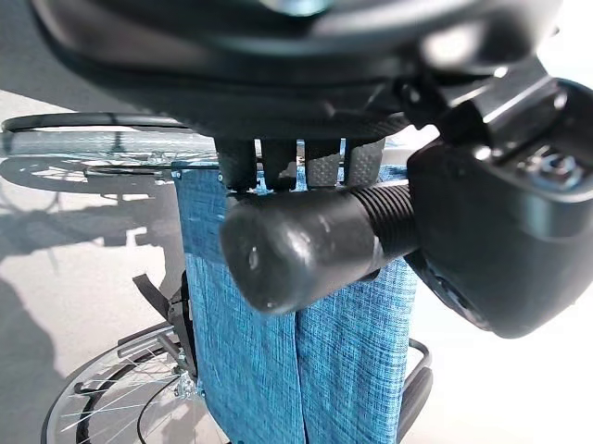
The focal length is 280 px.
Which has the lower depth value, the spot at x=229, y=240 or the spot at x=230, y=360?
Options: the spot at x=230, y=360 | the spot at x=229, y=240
the spot at x=229, y=240
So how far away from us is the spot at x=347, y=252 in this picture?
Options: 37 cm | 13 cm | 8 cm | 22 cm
8 cm
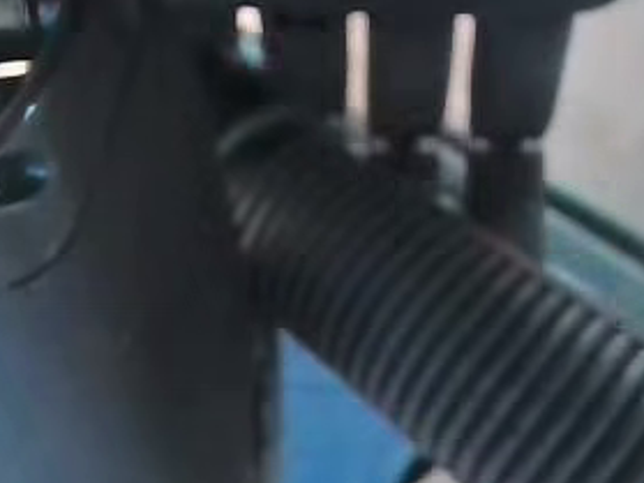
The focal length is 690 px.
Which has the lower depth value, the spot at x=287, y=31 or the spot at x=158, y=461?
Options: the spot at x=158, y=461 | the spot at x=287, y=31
the spot at x=158, y=461
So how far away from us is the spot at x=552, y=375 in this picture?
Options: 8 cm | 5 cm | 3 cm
8 cm
